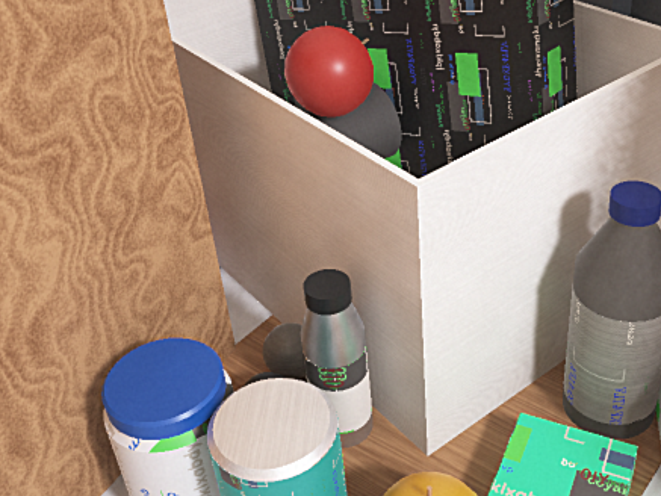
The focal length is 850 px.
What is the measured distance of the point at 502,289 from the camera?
1.800ft

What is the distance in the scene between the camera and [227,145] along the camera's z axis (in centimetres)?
64.3

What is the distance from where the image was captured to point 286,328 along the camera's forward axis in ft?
2.087

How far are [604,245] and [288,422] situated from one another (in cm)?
21.7

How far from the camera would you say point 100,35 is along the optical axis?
1.561 feet

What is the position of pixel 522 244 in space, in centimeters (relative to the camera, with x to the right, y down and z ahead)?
(12.3, -0.2, 53.9)

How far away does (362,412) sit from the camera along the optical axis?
0.584 m

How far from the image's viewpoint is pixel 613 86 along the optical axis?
0.523 m

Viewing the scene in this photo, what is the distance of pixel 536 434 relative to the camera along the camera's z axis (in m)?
0.556

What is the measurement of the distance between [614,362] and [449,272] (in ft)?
0.420

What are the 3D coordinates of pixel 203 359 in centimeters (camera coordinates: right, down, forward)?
(-7.8, 6.8, 52.4)

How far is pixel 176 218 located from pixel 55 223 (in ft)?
0.352

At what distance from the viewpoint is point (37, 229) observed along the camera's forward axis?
0.473 metres

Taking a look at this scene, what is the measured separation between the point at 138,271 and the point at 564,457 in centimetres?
29.8
